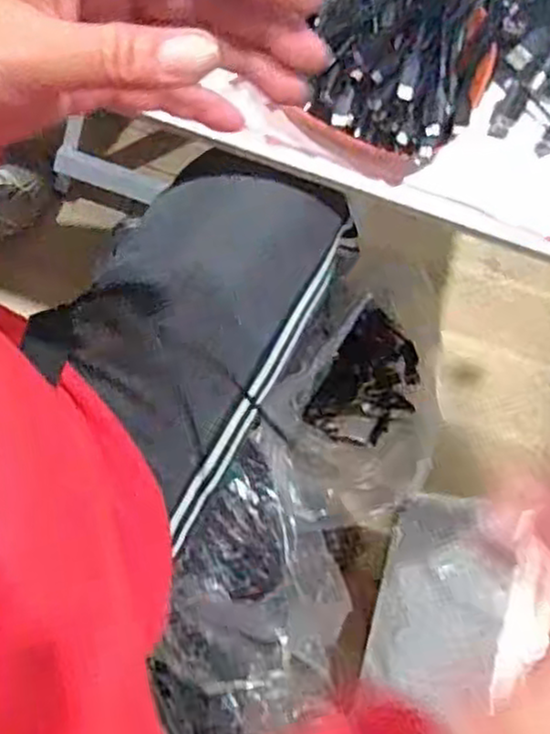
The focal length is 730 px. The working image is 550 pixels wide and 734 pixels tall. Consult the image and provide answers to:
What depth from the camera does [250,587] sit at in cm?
78.5

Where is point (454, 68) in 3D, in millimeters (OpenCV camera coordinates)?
(110, -185, 446)

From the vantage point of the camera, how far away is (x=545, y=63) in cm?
47.2

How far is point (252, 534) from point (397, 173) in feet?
1.443

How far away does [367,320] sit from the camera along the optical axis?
35.08 inches

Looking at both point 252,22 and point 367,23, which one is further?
point 367,23

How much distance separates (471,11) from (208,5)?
287 millimetres

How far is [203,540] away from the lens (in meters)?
0.807

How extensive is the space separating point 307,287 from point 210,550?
0.388 m

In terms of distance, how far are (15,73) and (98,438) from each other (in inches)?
11.32

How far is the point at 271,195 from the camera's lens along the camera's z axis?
504mm

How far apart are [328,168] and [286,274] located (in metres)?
0.079

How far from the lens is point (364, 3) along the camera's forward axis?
16.71 inches

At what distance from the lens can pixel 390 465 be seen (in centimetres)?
86.0

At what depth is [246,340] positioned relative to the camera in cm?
50.4

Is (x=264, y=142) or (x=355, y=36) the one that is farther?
(x=264, y=142)

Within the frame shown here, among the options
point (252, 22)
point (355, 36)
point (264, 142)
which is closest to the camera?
point (252, 22)

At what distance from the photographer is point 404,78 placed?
40.8 cm

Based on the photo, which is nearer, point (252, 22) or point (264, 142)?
point (252, 22)

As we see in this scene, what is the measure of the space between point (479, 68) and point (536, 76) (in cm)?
4.1

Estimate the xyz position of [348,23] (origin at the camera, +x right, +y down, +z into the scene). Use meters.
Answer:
(0.046, -0.205, 0.418)

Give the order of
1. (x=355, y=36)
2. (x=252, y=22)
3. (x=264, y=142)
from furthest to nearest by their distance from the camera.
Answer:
(x=264, y=142), (x=355, y=36), (x=252, y=22)

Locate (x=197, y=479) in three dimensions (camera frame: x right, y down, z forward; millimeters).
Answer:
(-54, 69, 508)
